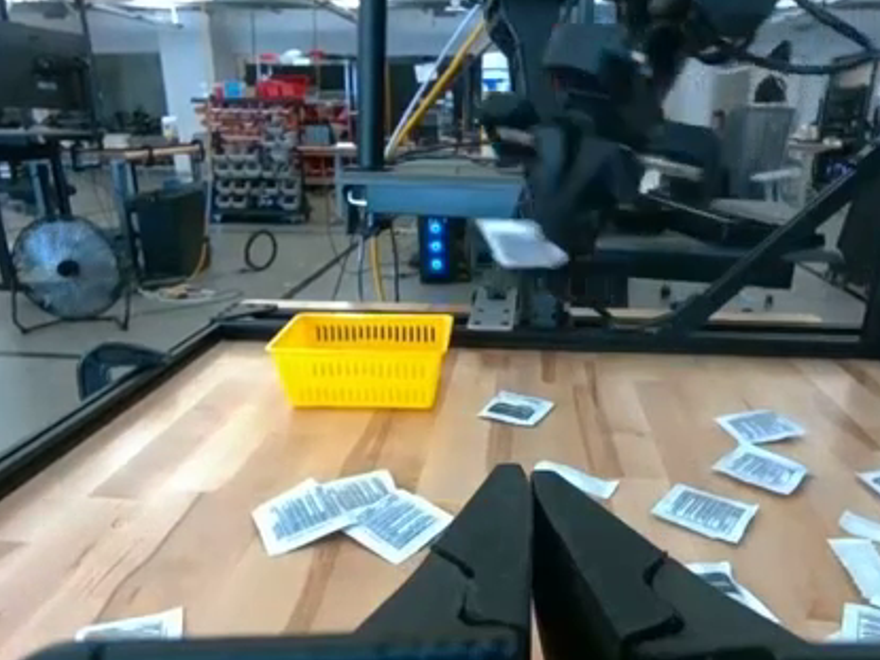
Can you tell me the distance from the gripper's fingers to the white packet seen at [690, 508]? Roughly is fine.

Around 36 cm

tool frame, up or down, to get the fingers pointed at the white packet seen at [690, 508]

Down

